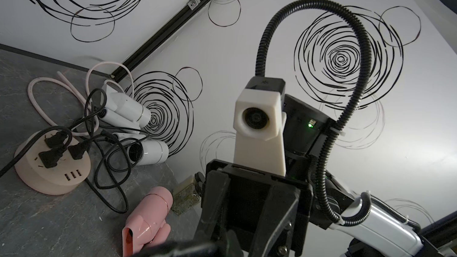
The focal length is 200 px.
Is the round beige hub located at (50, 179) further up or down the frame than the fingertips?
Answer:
up
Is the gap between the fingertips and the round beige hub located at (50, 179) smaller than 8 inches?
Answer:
no
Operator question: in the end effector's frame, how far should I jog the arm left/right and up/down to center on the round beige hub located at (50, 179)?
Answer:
10.2 inches left and 5.2 inches down
